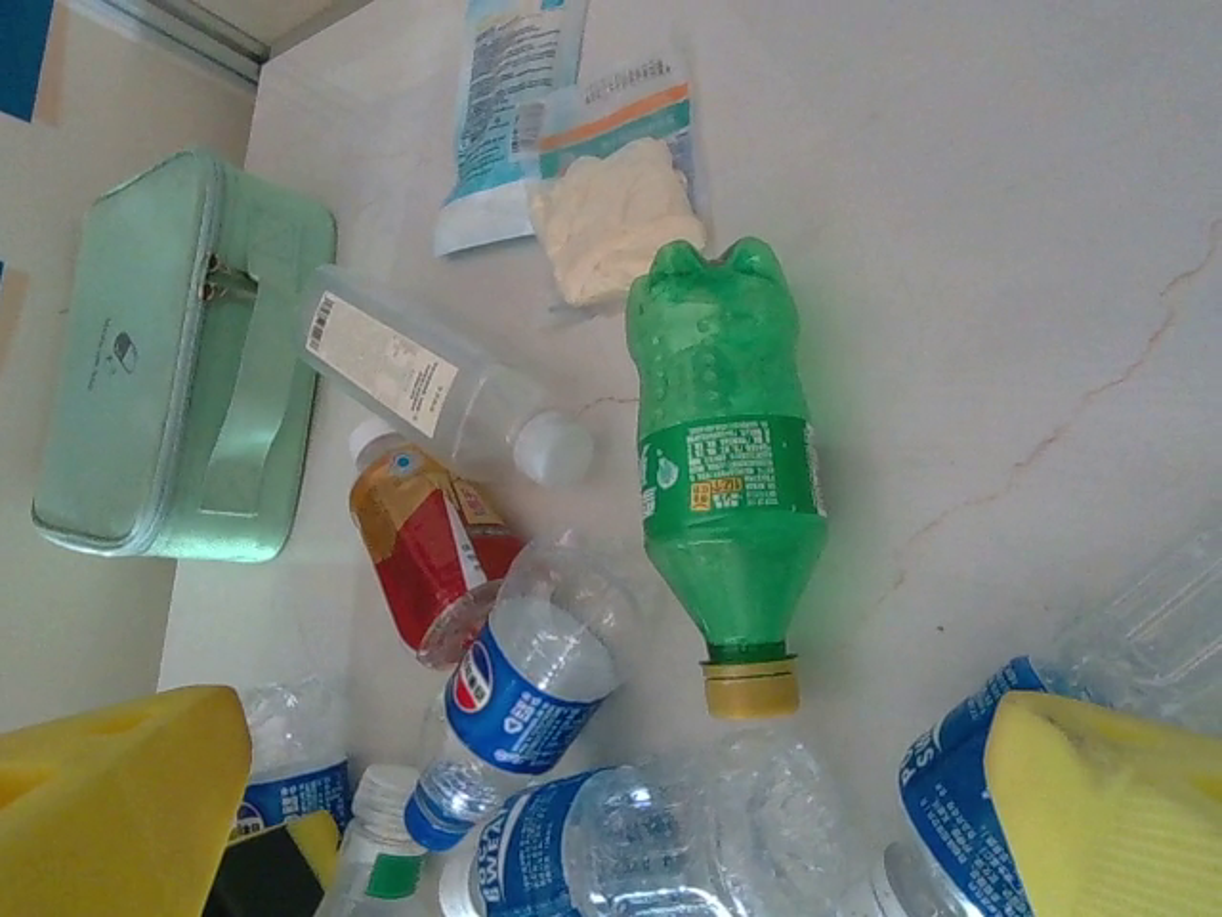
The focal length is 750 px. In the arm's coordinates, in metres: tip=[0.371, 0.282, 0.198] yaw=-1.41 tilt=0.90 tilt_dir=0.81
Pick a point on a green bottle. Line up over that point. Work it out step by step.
Green bottle: pixel (736, 520)
Going straight down, the gripper lands at: (963, 663)
Offset right in the picture ≈ -0.049 m
Offset up in the picture ≈ 0.043 m
Picture right, in the arm's axes = (cos(yaw), sin(yaw)) = (cos(-1.41), sin(-1.41)) = (0.160, -0.987)
Picture up, in the arm's axes = (-sin(yaw), cos(yaw)) = (0.987, 0.160)
Move = offset right * picture right + offset up * picture up = -0.049 * (0.160, -0.987) + 0.043 * (0.987, 0.160) = (0.035, 0.055) m
New position = tip + move = (0.371, 0.282) + (0.035, 0.055) = (0.406, 0.337) m
Distance to move = sqrt(0.035^2 + 0.055^2) = 0.065 m
Already lined up (within 0.02 m)? 0.065 >= 0.02, so no
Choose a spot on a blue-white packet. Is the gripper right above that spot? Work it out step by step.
Blue-white packet: pixel (524, 42)
Going straight down, the gripper lands at: (963, 663)
Offset right in the picture ≈ -0.183 m
Offset up in the picture ≈ 0.308 m
Picture right, in the arm's axes = (cos(yaw), sin(yaw)) = (cos(-1.41), sin(-1.41)) = (0.160, -0.987)
Picture up, in the arm's axes = (-sin(yaw), cos(yaw)) = (0.987, 0.160)
Move = offset right * picture right + offset up * picture up = -0.183 * (0.160, -0.987) + 0.308 * (0.987, 0.160) = (0.275, 0.230) m
New position = tip + move = (0.371, 0.282) + (0.275, 0.230) = (0.646, 0.512) m
Distance to move = sqrt(0.275^2 + 0.230^2) = 0.359 m
Lined up (within 0.02 m)? 0.359 >= 0.02, so no
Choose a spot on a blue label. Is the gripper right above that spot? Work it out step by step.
Blue label: pixel (520, 726)
Going straight down, the gripper lands at: (963, 663)
Offset right in the picture ≈ -0.144 m
Offset up in the picture ≈ -0.026 m
Picture right, in the arm's axes = (cos(yaw), sin(yaw)) = (cos(-1.41), sin(-1.41)) = (0.160, -0.987)
Picture up, in the arm's axes = (-sin(yaw), cos(yaw)) = (0.987, 0.160)
Move = offset right * picture right + offset up * picture up = -0.144 * (0.160, -0.987) + (-0.026) * (0.987, 0.160) = (-0.049, 0.138) m
New position = tip + move = (0.371, 0.282) + (-0.049, 0.138) = (0.322, 0.420) m
Distance to move = sqrt((-0.049)^2 + 0.138^2) = 0.146 m
Lined up (within 0.02 m)? 0.146 >= 0.02, so no
